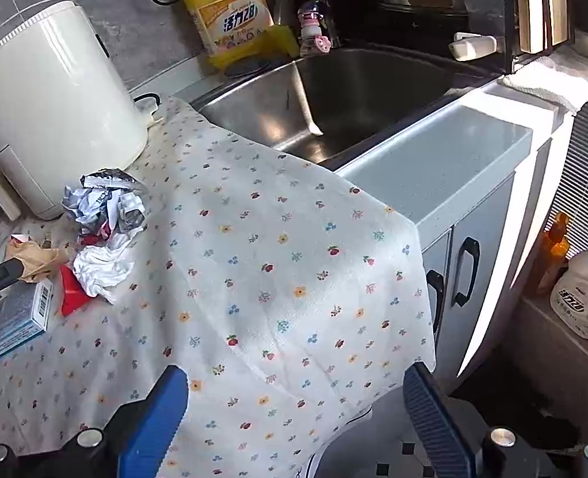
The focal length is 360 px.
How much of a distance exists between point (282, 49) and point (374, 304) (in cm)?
52.0

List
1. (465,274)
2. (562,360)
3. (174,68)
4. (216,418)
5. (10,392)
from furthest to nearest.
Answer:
(562,360)
(174,68)
(465,274)
(10,392)
(216,418)

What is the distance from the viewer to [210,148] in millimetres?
383

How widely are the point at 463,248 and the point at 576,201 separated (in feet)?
1.54

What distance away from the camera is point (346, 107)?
0.60 meters

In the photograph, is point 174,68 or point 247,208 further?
point 174,68

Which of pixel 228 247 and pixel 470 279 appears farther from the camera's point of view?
pixel 470 279

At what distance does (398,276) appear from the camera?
0.796 feet

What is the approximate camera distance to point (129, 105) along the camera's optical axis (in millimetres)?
424

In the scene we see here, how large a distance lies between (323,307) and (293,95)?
1.606ft

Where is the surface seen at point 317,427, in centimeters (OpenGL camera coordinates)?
(2.0, -16.2, -27.5)

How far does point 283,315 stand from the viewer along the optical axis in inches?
8.50

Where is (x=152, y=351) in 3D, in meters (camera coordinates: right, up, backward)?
(-0.095, -0.074, -0.216)

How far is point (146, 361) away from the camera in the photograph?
21.2 centimetres

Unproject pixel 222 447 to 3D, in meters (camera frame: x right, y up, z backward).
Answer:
(-0.051, -0.147, -0.217)

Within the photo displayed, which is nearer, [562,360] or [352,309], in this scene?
[352,309]

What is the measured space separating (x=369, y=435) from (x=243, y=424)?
481mm

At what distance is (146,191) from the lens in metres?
0.36

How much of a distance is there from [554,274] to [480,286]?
0.36 metres

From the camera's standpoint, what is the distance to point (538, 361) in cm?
75.0

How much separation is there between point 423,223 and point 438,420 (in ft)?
0.60

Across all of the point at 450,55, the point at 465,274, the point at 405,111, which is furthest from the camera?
the point at 405,111

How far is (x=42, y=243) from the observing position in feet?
1.25
